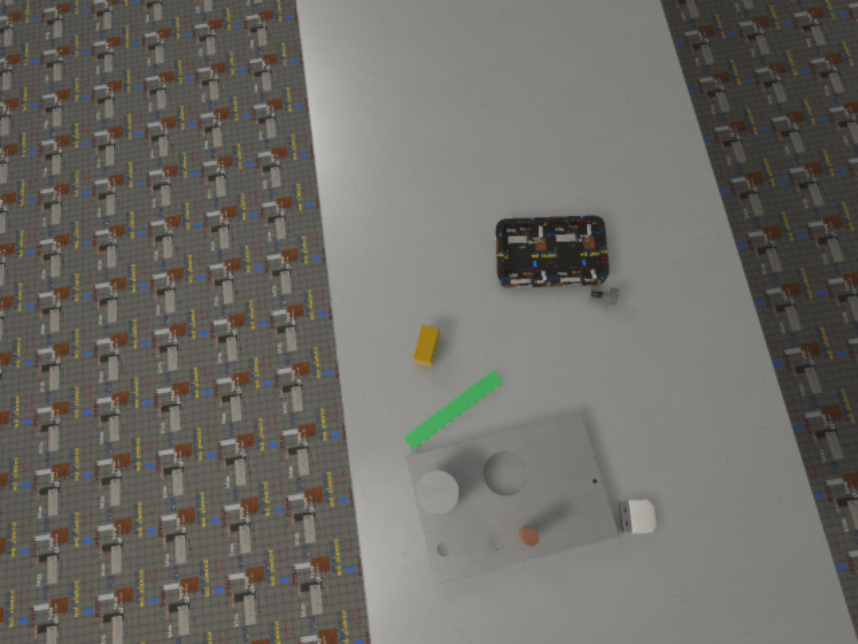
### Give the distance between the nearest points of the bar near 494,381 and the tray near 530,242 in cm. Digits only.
10.9

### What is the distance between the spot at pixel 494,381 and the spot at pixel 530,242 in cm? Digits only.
18.9

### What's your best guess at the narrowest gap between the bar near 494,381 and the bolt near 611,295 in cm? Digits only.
15.2

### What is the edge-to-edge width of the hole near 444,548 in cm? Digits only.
1.6

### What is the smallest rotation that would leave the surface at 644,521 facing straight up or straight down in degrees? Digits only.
1

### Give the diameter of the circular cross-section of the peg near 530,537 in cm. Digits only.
1.8

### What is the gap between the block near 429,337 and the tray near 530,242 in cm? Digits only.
10.2

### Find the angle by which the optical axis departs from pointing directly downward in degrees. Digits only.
15

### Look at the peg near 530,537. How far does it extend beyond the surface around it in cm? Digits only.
5.1

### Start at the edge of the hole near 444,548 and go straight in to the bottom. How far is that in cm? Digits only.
0.5

